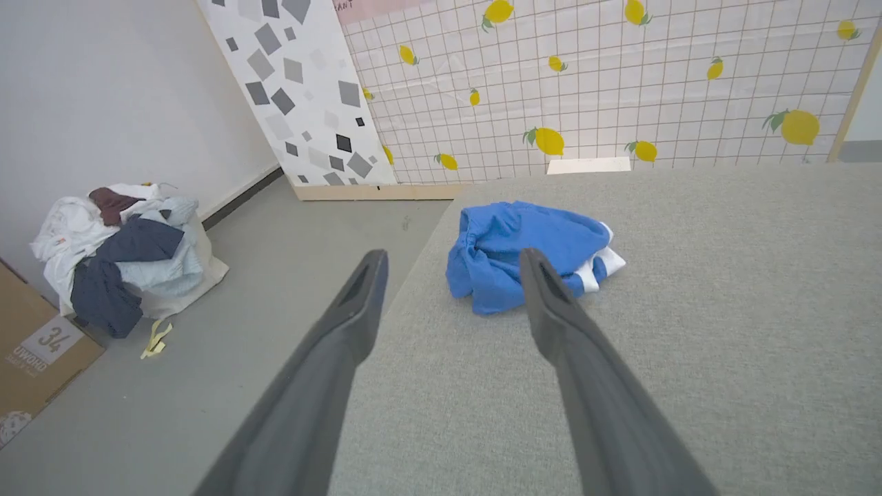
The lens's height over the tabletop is 28.7 cm.
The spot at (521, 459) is 0.0 cm above the tabletop.
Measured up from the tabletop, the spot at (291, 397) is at 23.6 cm.
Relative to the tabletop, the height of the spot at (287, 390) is 23.6 cm.
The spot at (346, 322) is 23.0 cm above the tabletop.
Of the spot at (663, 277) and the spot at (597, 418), the spot at (663, 277) is lower.
